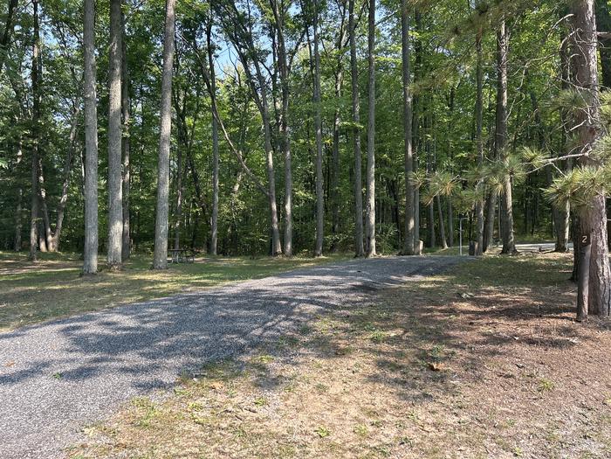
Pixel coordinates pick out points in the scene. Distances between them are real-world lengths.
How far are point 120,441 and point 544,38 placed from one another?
6.63 metres

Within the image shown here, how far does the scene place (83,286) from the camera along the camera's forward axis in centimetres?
951

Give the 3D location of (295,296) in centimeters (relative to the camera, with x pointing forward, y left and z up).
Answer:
(679, 17, -116)

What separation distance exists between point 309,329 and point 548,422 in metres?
2.76

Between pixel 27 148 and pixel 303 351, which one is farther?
pixel 27 148

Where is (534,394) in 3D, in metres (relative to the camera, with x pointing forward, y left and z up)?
(3.43, -1.99, -1.43)

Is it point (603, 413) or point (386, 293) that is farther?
point (386, 293)

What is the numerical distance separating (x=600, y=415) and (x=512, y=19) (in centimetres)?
588

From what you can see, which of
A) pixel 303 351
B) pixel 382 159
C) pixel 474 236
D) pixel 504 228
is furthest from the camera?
pixel 474 236

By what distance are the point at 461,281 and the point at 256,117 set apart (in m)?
21.7

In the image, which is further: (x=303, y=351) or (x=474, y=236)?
(x=474, y=236)

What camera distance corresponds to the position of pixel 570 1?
17.2 feet

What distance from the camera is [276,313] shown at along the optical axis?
5.68m

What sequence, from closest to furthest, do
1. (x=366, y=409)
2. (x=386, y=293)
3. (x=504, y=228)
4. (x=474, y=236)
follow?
(x=366, y=409) < (x=386, y=293) < (x=504, y=228) < (x=474, y=236)

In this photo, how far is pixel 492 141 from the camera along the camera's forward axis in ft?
59.6

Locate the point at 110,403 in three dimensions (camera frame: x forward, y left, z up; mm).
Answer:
(3125, 1545, -1375)

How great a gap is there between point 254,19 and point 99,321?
17.9 meters

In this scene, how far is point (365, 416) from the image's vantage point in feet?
10.1

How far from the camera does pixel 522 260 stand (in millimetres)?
12125

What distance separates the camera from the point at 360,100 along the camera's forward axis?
21.6 m

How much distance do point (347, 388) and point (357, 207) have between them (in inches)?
521

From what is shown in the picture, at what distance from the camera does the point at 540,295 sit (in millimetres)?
6836

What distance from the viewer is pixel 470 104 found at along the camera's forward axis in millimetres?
24234
